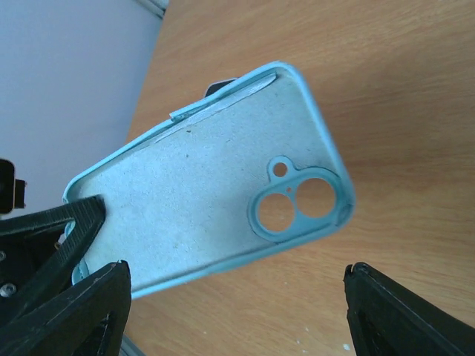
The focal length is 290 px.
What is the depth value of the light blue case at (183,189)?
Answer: The range from the camera to the light blue case at (183,189) is 13.9 cm.
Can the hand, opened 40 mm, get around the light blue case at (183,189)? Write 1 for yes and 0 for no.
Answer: 0
